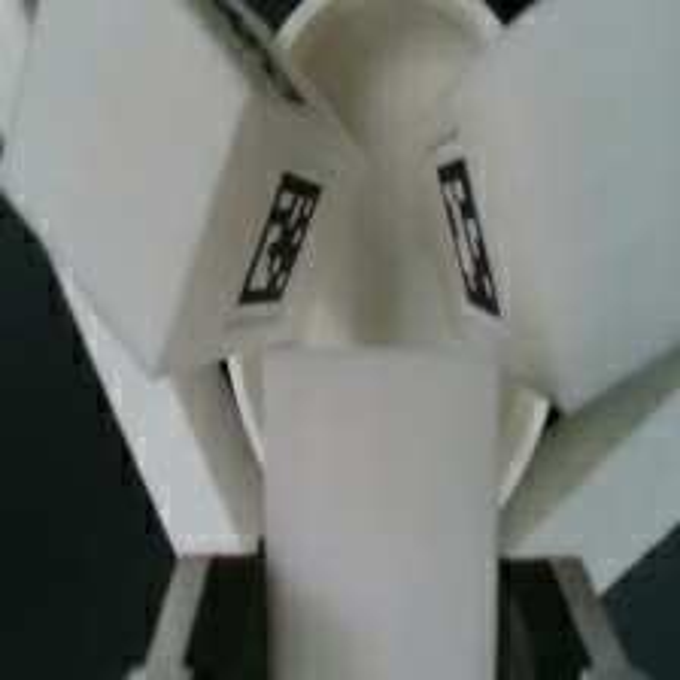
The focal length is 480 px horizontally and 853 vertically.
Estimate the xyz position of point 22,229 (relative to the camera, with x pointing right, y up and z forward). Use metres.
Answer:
(-0.127, 0.023, 0.189)

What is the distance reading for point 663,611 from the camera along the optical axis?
6.78 inches

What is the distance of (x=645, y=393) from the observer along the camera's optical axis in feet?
0.470

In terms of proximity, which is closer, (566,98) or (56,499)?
(566,98)

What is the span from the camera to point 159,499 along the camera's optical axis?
162 millimetres

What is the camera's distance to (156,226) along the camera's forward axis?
80 millimetres

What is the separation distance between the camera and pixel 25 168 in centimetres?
8.2

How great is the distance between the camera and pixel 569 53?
0.071 metres

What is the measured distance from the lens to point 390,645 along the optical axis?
0.080 meters

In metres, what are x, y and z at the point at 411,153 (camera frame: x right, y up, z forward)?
(0.022, 0.034, 0.158)

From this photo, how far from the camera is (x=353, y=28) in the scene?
158 mm

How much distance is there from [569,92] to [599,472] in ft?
0.292

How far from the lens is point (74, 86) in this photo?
0.080 meters

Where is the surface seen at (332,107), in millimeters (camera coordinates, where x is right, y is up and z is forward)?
(-4, 43, 162)

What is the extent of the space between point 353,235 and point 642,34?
107 mm

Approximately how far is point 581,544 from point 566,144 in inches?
3.68

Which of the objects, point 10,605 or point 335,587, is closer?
point 335,587

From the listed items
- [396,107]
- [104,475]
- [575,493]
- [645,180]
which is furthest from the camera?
[104,475]

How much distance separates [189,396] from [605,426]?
0.438ft

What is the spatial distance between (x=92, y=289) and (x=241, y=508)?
95 mm

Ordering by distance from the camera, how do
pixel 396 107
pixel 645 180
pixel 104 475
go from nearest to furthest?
pixel 645 180
pixel 396 107
pixel 104 475

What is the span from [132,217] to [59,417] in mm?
146
